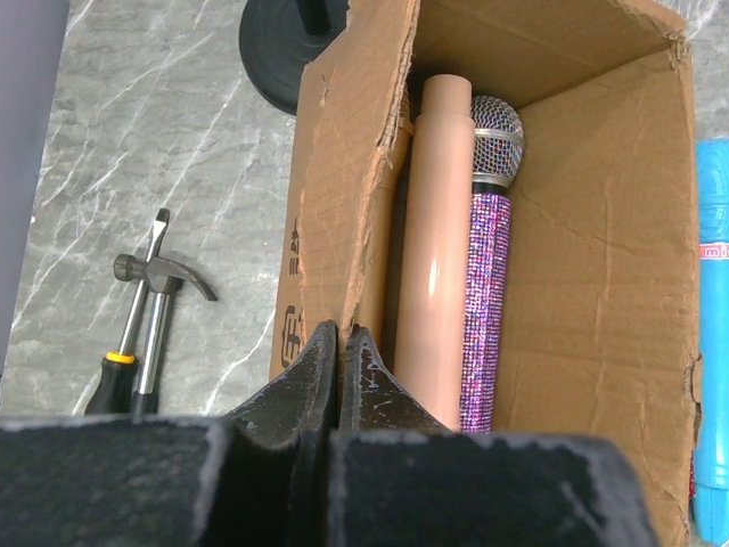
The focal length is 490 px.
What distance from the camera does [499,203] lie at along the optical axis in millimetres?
268

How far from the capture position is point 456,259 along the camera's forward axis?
0.765 feet

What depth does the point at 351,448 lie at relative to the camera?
0.033m

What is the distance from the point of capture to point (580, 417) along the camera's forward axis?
23.7cm

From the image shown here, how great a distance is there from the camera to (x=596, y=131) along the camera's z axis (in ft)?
0.801

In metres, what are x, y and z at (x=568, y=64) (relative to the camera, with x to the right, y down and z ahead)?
(0.099, -0.102, 0.237)

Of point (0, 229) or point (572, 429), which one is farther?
point (0, 229)

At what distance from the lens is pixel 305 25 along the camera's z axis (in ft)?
1.047

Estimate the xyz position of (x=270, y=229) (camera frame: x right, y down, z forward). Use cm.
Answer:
(-6.3, -2.9, 33.0)

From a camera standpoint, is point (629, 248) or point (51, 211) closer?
point (629, 248)

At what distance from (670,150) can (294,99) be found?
0.222m

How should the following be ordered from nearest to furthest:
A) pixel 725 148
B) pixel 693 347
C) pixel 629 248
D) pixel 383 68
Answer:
1. pixel 383 68
2. pixel 693 347
3. pixel 629 248
4. pixel 725 148

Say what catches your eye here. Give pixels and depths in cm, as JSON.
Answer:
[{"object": "open cardboard box", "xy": [594, 229], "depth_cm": 24.2}, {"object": "peach microphone", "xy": [434, 229], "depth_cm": 23.5}, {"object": "purple glitter microphone", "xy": [485, 285], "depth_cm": 26.8}]

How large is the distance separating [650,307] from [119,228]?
322 millimetres

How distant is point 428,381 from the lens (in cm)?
22.6

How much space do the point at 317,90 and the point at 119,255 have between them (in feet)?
0.599

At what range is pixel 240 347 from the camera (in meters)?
0.324

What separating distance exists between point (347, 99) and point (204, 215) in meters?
0.190
